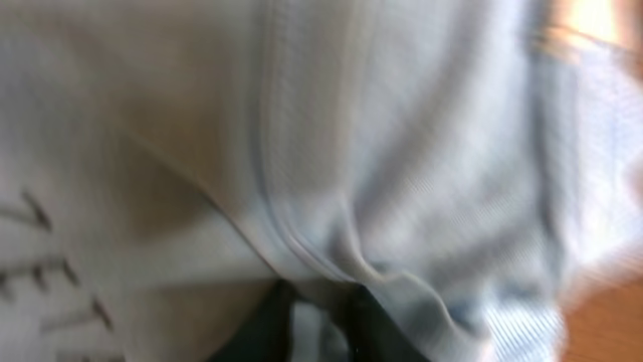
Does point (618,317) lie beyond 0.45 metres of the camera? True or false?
False.
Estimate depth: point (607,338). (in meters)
0.249 metres.
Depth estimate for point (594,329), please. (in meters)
0.246 metres.
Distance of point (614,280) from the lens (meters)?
0.247 metres.
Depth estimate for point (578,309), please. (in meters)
0.243 metres.
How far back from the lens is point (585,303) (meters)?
0.243 metres.
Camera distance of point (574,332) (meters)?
0.243 metres.
